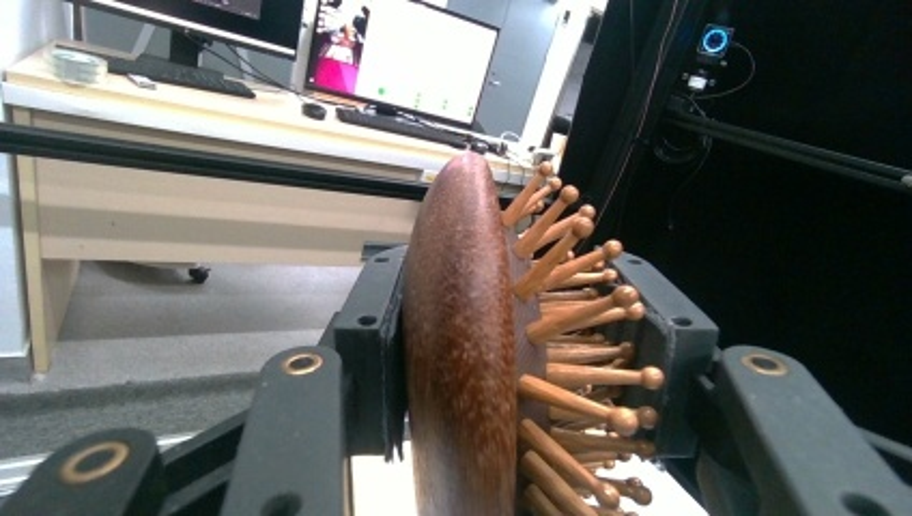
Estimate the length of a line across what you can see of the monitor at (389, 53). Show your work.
Actual size ≈ 61.0 cm
Edge pixels: (312, 36), (486, 75)
Size in the image = √((486 − 312)² + (75 − 36)²) = 178 px
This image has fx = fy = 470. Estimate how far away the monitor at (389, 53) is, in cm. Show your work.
Distance = focal length × actual size / size in the image = 470 × 61.0 / 178 = 161.1 cm
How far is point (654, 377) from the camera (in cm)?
8.1
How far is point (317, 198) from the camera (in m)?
1.32
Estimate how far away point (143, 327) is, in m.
1.42
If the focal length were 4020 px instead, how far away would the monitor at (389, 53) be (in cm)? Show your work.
Distance = focal length × actual size / size in the image = 4020 × 61.0 / 178 = 1377.6 cm
